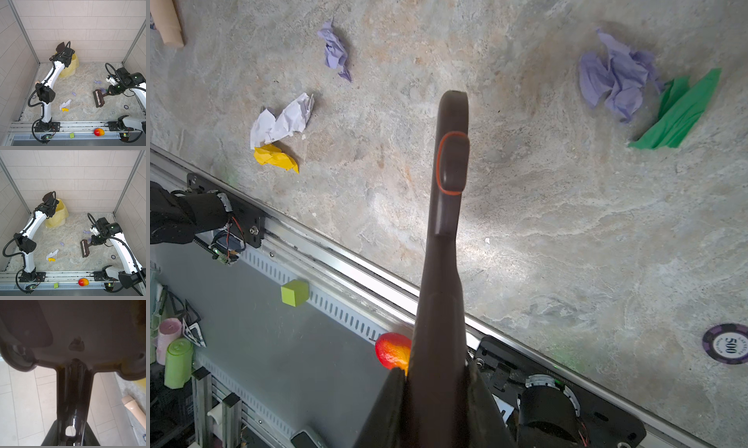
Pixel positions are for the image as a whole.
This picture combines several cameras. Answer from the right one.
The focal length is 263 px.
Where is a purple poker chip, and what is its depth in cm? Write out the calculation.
Pixel: (730, 349)
Endpoints: (731, 323), (731, 364)
Apparent size = 364 − 323 = 41 px
True size ≈ 4.0 cm
Distance from the camera = focal length × true size ÷ apparent size = 263 × 4.0 ÷ 41 = 25.7 cm
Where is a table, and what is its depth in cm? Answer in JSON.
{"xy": [572, 231], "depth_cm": 28.5}
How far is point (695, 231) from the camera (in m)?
0.245
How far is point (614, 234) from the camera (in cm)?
27.1
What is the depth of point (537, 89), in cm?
26.7
